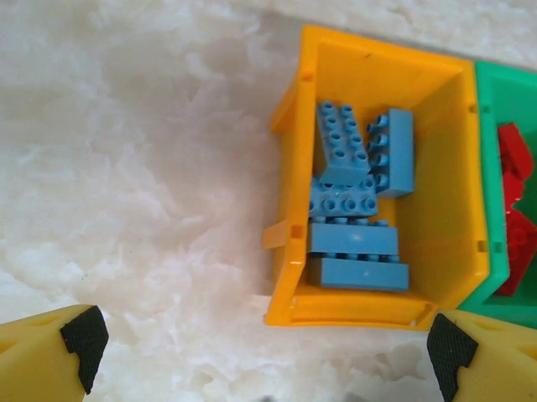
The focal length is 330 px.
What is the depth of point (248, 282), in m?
0.238
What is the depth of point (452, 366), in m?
0.083
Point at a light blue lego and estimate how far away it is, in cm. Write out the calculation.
Pixel: (390, 146)
Edge pixels: (389, 109), (391, 198)
Apparent span = sqrt((391 - 389)^2 + (198 - 109)^2) = 89 px
Actual span ≈ 6.8 cm
Distance from the camera = focal length * actual span / apparent span = 330 * 6.8 / 89 = 25.2 cm
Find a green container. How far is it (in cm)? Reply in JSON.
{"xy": [506, 88], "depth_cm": 22.8}
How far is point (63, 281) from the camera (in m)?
0.214
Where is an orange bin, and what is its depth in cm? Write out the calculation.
Pixel: (373, 75)
Edge pixels: (373, 326), (382, 43)
Apparent span = sqrt((382 - 373)^2 + (326 - 43)^2) = 283 px
Actual span ≈ 18.2 cm
Distance from the camera = focal length * actual span / apparent span = 330 * 18.2 / 283 = 21.2 cm
